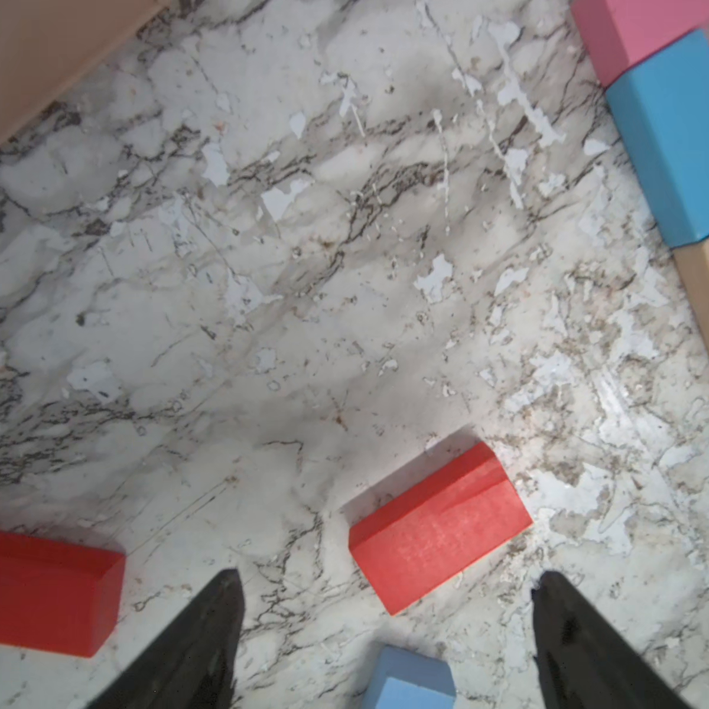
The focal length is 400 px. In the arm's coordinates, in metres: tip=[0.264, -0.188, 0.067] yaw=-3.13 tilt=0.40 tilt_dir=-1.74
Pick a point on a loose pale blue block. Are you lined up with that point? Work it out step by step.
Loose pale blue block: pixel (408, 684)
Where the gripper would land: (373, 488)
Gap right in the image ~ 0.011 m
Gap up in the image ~ -0.063 m
Image right, in the arm's axes = (cos(yaw), sin(yaw)) = (cos(-3.13), sin(-3.13)) = (-1.000, -0.012)
Image up, in the arm's axes = (-sin(yaw), cos(yaw)) = (0.012, -1.000)
Move = gap right * image right + gap up * image up = 0.011 * (-1.000, -0.012) + (-0.063) * (0.012, -1.000) = (-0.012, 0.063) m
Target = tip + move = (0.264, -0.188) + (-0.012, 0.063) = (0.252, -0.125) m
Length of the move = sqrt((-0.012)**2 + 0.063**2) = 0.064 m
Lined up (within 0.02 m)? 0.064 >= 0.02, so no
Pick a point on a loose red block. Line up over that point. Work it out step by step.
Loose red block: pixel (439, 527)
Where the gripper would land: (373, 488)
Gap right in the image ~ 0.022 m
Gap up in the image ~ -0.007 m
Image right, in the arm's axes = (cos(yaw), sin(yaw)) = (cos(-3.13), sin(-3.13)) = (-1.000, -0.012)
Image up, in the arm's axes = (-sin(yaw), cos(yaw)) = (0.012, -1.000)
Move = gap right * image right + gap up * image up = 0.022 * (-1.000, -0.012) + (-0.007) * (0.012, -1.000) = (-0.022, 0.007) m
Target = tip + move = (0.264, -0.188) + (-0.022, 0.007) = (0.242, -0.181) m
Length of the move = sqrt((-0.022)**2 + 0.007**2) = 0.023 m
Lined up already (within 0.02 m)? 0.023 >= 0.02, so no
